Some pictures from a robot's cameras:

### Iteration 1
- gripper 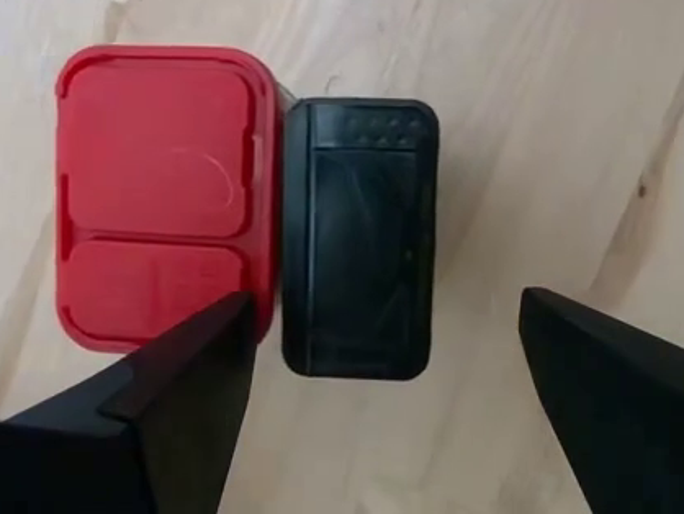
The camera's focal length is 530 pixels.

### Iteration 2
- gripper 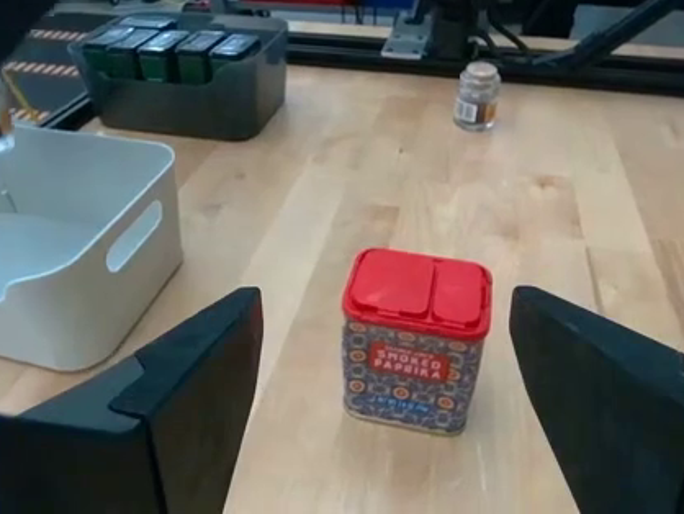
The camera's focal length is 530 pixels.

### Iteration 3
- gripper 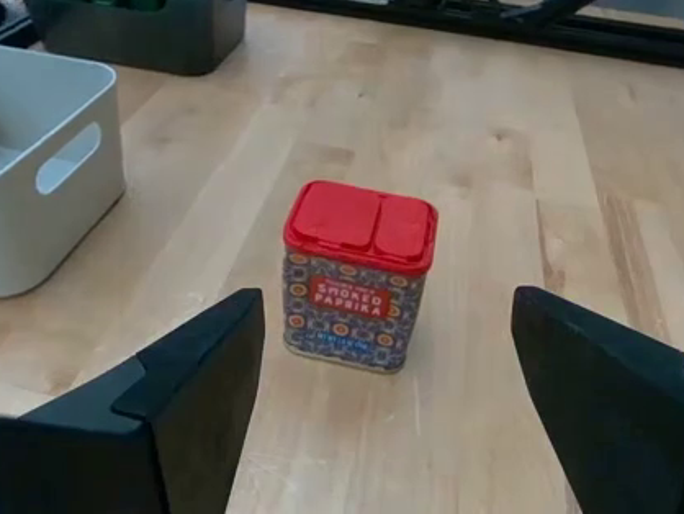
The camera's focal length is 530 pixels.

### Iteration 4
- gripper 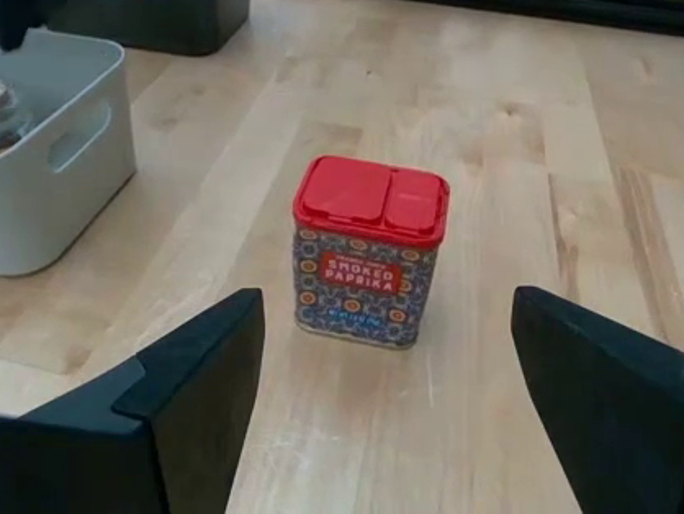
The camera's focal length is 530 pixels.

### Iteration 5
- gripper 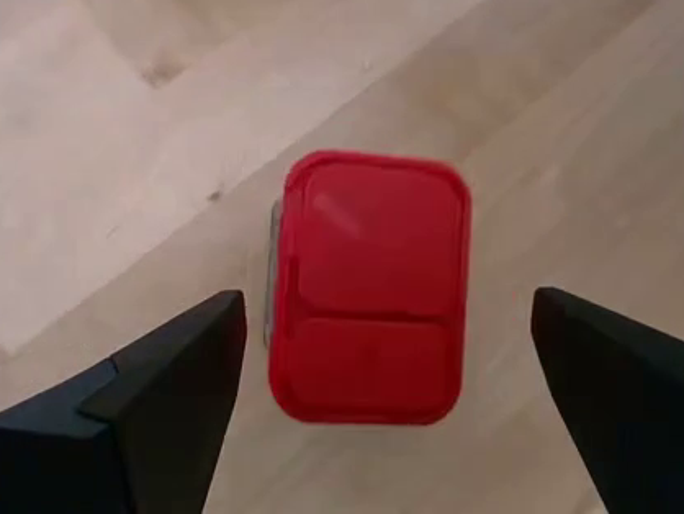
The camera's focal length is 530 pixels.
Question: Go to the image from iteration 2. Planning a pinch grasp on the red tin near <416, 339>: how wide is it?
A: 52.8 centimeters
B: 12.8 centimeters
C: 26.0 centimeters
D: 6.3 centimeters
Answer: D

